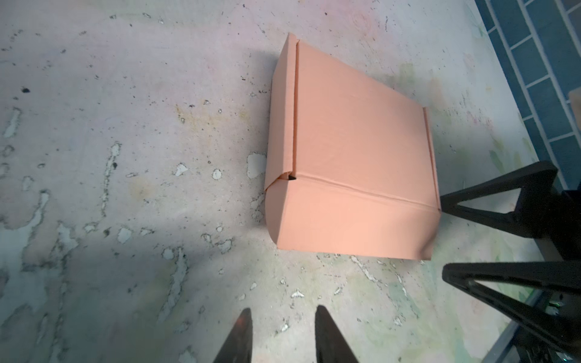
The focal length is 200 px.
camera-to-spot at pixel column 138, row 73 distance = 14.0cm
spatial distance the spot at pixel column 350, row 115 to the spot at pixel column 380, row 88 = 5.2cm
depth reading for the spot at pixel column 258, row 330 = 13.8cm
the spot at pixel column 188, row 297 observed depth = 12.5cm
